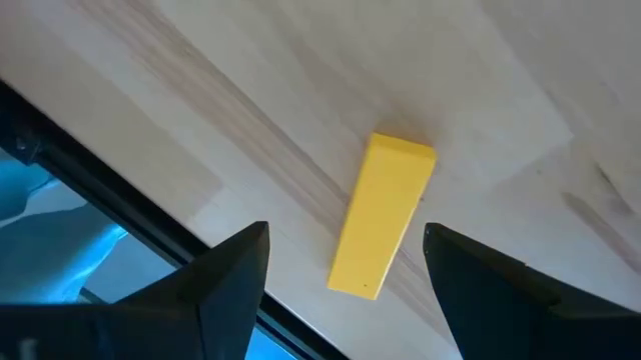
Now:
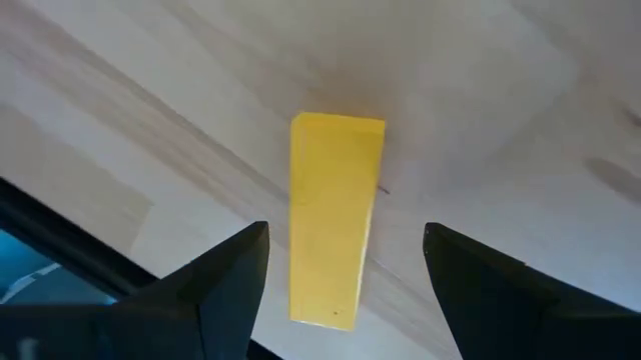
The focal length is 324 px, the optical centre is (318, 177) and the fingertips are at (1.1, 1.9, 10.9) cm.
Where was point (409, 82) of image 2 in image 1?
[456, 124]
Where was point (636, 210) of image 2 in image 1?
[589, 231]
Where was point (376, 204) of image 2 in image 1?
[416, 211]
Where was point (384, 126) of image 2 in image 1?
[435, 154]
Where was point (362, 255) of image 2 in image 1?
[396, 247]
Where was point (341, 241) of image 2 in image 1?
[381, 235]
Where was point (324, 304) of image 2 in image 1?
[356, 278]
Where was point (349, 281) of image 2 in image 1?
[380, 264]
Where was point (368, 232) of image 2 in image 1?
[404, 231]
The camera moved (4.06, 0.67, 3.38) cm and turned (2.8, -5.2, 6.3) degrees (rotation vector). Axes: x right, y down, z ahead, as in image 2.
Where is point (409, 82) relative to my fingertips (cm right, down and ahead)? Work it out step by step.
Match in image 1: (456, 124)
Lens distortion: small
With the camera's turn undone = (456, 124) rotated by (-2.8, 5.2, -6.3) degrees = (485, 121)
Parallax in x = 485 - 409 = 76 px
Pixels from centre = 485 - 318 = 167 px
Depth = (focal length · move right - pixels from centre · move ahead) / parallax = (324 · 4.06 - 167 · 3.38) / 76 = (1315.44 - 564.46) / 76 = 750.98 / 76 = 9.9 cm
Right of the camera = (x - centre x) · depth / focal length = (409 - 318) · 9.9 / 324 = 2.8 cm
Down from the camera = (y - centre y) · depth / focal length = (82 - 177) · 9.9 / 324 = -2.9 cm
Offset = (right, down, depth) - fingertips = (2.8, -2.9, 9.9) - (1.1, 1.9, 10.9) = (1.7, -4.8, -1.0) cm
If I closed now, would that point be between the fingertips? no
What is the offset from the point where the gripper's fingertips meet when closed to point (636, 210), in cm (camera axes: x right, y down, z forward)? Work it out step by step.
Match in image 1: (589, 231)
Lens distortion: small, but there's too little parallax to triangulate reliably
Estimated depth ≈ 9.3 cm
Right of the camera = (x - centre x) · depth / focal length = (636 - 318) · 9.3 / 324 = 9.1 cm
Down from the camera = (y - centre y) · depth / focal length = (210 - 177) · 9.3 / 324 = 0.9 cm
Offset = (right, down, depth) - fingertips = (9.1, 0.9, 9.3) - (1.1, 1.9, 10.9) = (8.0, -1.0, -1.6) cm
If I closed now, would that point be between the fingertips? no
